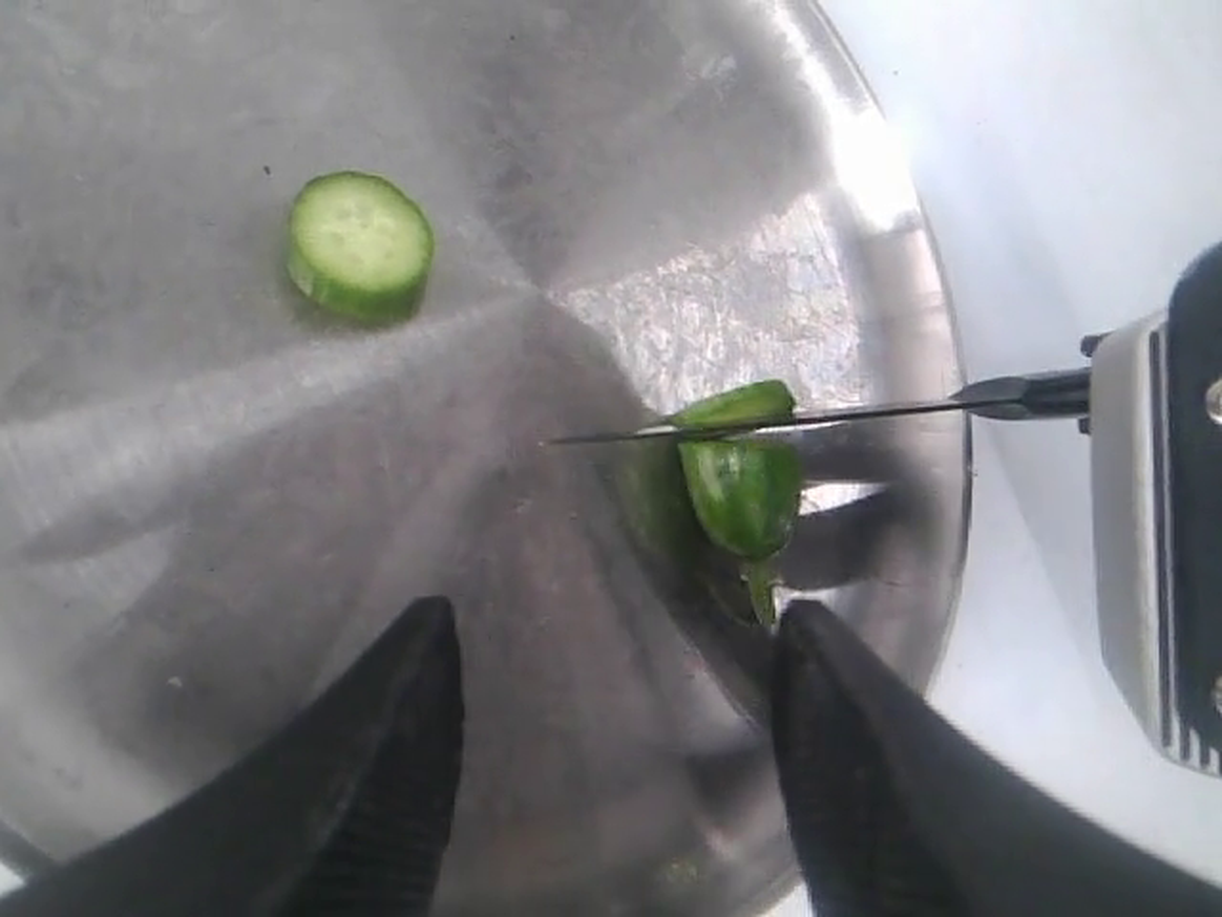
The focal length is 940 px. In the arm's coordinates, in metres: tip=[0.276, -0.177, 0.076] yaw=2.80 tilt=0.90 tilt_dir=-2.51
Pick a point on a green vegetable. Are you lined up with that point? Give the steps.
Green vegetable: at (741, 491)
Where the gripper would land if it went straight down: (441, 690)
Offset right in the image: about 0.053 m
Offset up in the image: about 0.039 m
Image right, in the arm's axes = (cos(yaw), sin(yaw)) = (cos(2.80), sin(2.80)) = (-0.942, 0.335)
Image up, in the arm's axes = (-sin(yaw), cos(yaw)) = (-0.335, -0.942)
Move = offset right * image right + offset up * image up = 0.053 * (-0.942, 0.335) + 0.039 * (-0.335, -0.942) = (-0.063, -0.019) m
New position = tip + move = (0.276, -0.177) + (-0.063, -0.019) = (0.213, -0.196) m
Distance to move = sqrt((-0.063)^2 + (-0.019)^2) = 0.066 m
Lined up (within 0.02 m)? 0.066 >= 0.02, so no
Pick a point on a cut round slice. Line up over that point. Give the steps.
Cut round slice: at (359, 243)
Where the gripper would land if it went straight down: (441, 690)
Offset right in the image: about -0.025 m
Offset up in the image: about 0.074 m
Image right, in the arm's axes = (cos(yaw), sin(yaw)) = (cos(2.80), sin(2.80)) = (-0.942, 0.335)
Image up, in the arm's axes = (-sin(yaw), cos(yaw)) = (-0.335, -0.942)
Move = offset right * image right + offset up * image up = -0.025 * (-0.942, 0.335) + 0.074 * (-0.335, -0.942) = (-0.001, -0.078) m
New position = tip + move = (0.276, -0.177) + (-0.001, -0.078) = (0.275, -0.255) m
Distance to move = sqrt((-0.001)^2 + (-0.078)^2) = 0.078 m
Already lined up (within 0.02 m)? 0.078 >= 0.02, so no
